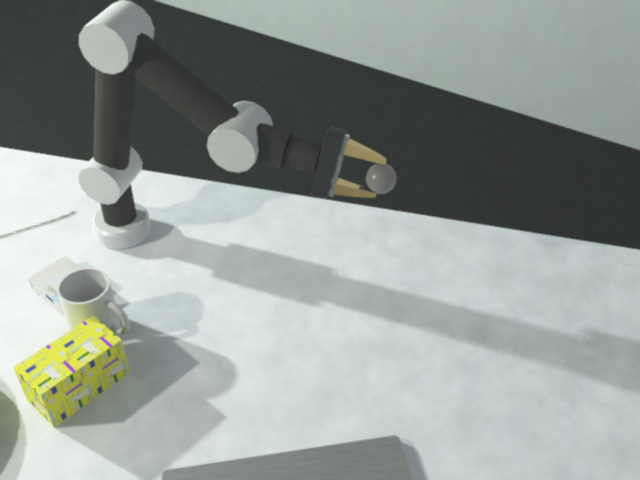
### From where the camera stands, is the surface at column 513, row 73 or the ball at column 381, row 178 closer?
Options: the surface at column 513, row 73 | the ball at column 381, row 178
the ball at column 381, row 178

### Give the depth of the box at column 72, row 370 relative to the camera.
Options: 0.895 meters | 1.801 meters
0.895 meters

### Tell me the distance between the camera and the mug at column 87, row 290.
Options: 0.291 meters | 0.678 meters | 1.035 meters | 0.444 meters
1.035 meters

